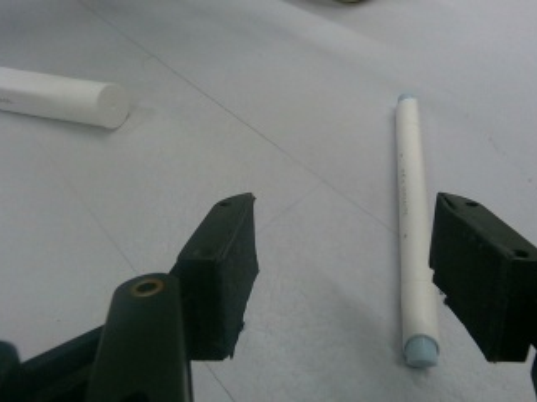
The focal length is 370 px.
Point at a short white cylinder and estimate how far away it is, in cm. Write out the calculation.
Position in the image: (46, 94)
Opposite edges: (44, 116), (51, 75)
Size in pixels = sqrt((51 - 44)^2 + (116 - 75)^2) = 42 px
True size: about 2.3 cm
Distance = focal length * true size / size in pixels = 370 * 2.3 / 42 = 20.3 cm
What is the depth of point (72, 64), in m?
0.25
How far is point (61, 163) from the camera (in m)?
0.19
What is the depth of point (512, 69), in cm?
24.4
